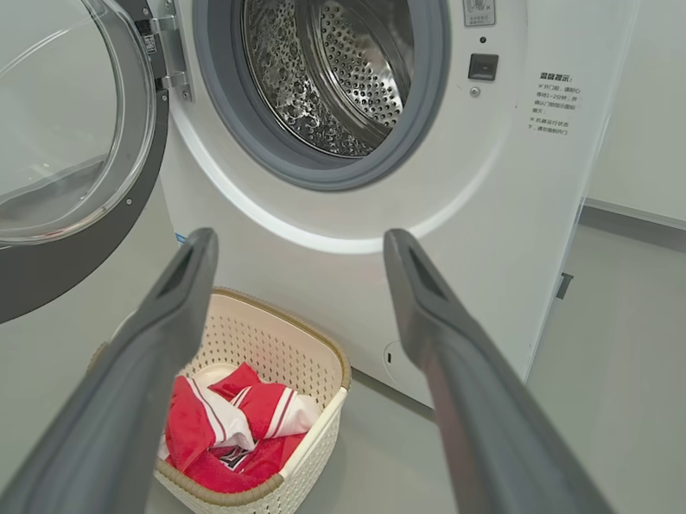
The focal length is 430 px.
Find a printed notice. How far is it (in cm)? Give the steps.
Pixel: (555, 106)
Endpoints: (548, 134), (563, 73)
Size in the image = √((563 - 548)² + (134 - 73)²) = 63 px
Actual size ≈ 4.4 cm
Depth = focal length × actual size / size in the image = 430 × 4.4 / 63 = 30.0 cm
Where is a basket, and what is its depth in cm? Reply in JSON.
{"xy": [255, 335], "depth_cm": 59.2}
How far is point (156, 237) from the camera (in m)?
1.015
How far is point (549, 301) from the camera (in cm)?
39.1
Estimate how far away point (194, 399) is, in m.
0.505
